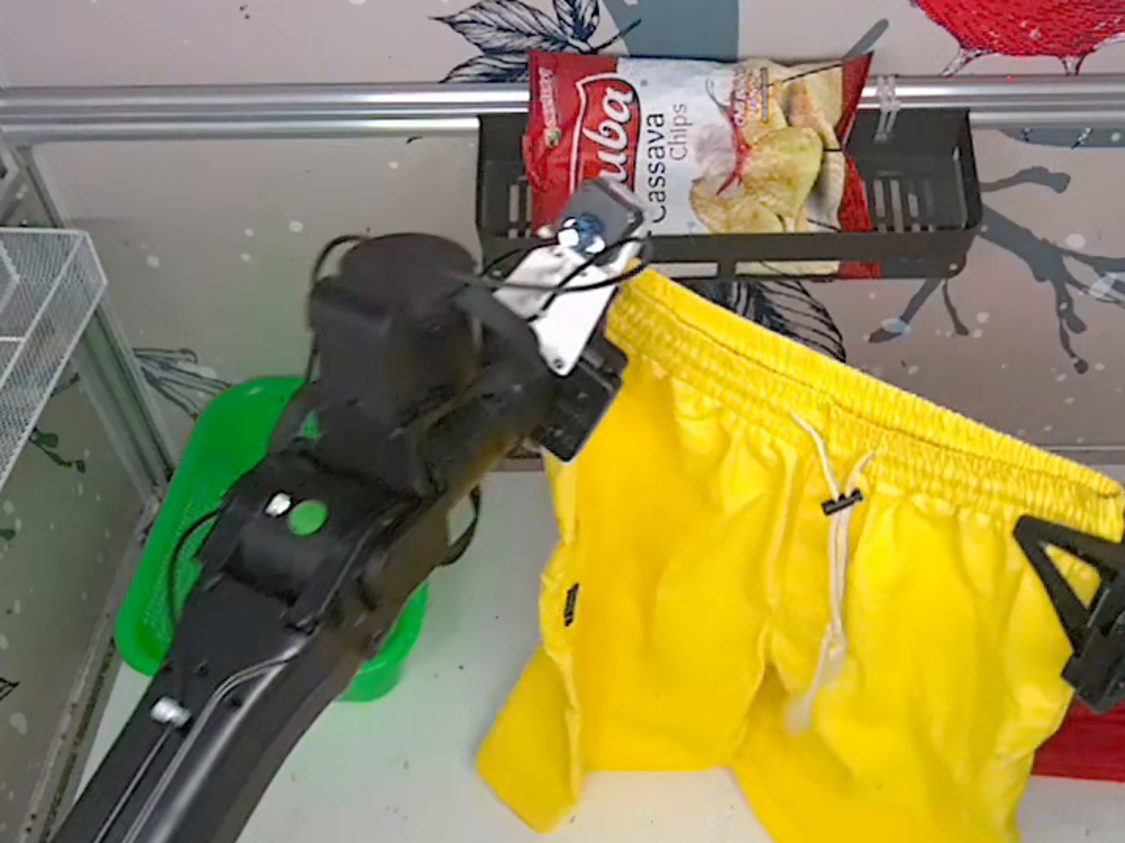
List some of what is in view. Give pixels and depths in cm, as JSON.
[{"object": "white wire mesh basket", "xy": [7, 308], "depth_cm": 92.9}]
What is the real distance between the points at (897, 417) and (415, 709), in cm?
56.4
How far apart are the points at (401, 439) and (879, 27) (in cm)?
66.6
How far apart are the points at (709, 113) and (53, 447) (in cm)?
69.4
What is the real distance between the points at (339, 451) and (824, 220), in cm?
52.4
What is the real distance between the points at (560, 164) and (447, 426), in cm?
46.9
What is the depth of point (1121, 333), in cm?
116.2
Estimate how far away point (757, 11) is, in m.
0.928
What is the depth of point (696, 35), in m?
0.943
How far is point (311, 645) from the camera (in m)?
0.448
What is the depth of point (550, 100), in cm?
89.0
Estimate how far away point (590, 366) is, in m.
0.578
